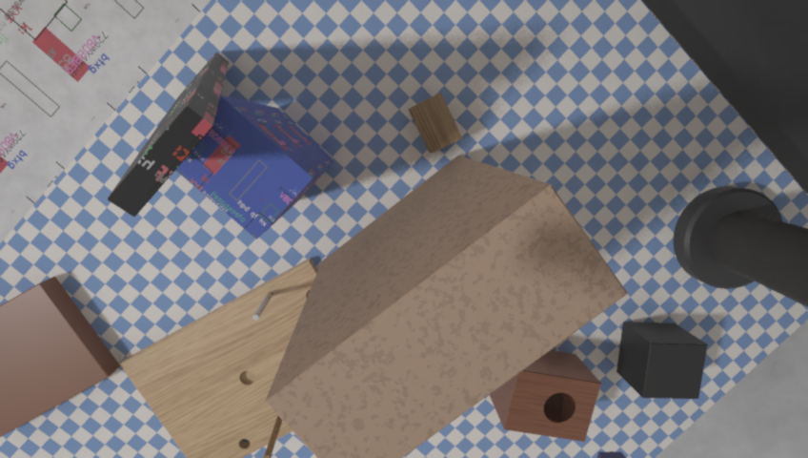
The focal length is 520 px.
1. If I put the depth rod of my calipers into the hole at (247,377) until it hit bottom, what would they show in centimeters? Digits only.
0.6
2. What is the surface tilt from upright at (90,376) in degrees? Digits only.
90
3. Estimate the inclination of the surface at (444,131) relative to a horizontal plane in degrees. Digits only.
0
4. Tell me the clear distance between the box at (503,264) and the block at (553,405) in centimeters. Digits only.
10.4
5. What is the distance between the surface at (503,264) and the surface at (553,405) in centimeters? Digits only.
29.8
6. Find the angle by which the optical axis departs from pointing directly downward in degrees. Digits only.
11
